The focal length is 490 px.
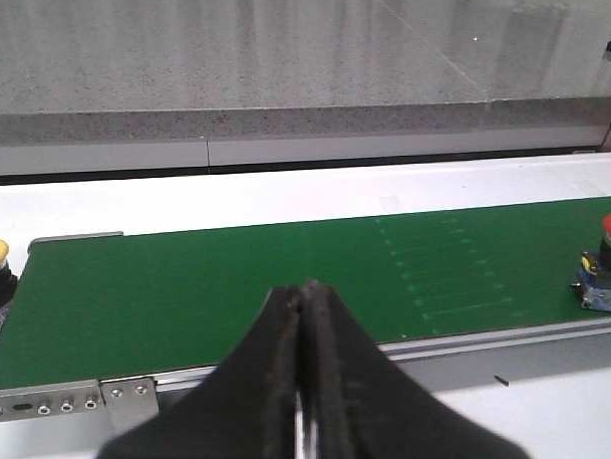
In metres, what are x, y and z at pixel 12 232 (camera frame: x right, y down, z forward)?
(-0.321, 0.003, 0.542)

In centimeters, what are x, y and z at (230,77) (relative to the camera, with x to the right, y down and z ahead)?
(-10.4, -20.8, 66.8)

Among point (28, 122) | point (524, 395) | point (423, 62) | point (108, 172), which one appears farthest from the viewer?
point (423, 62)

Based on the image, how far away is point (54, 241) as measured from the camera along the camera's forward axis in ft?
1.422

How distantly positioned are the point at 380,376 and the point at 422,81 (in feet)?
2.189

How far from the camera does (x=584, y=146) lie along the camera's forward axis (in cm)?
74.8

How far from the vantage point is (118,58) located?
27.51 inches

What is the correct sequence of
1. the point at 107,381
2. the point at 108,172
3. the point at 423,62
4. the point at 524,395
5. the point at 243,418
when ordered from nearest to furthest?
the point at 243,418 → the point at 107,381 → the point at 524,395 → the point at 108,172 → the point at 423,62

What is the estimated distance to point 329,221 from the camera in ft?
1.564

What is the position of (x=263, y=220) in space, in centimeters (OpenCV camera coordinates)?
(-5.0, -1.1, 58.4)

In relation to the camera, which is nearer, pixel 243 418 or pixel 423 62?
pixel 243 418

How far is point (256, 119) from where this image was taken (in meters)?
0.609

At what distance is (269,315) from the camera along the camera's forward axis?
3.98 inches

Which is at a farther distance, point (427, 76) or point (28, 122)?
point (427, 76)

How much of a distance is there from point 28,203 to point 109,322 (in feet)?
0.984

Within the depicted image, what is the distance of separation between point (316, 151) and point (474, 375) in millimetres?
353

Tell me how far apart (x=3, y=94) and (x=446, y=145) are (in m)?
0.578

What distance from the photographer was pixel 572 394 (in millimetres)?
423

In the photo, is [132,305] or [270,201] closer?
[132,305]

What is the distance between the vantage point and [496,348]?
39.3 cm

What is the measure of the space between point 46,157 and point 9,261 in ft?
0.508

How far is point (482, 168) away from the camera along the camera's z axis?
69.8 cm

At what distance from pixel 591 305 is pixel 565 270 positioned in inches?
1.64
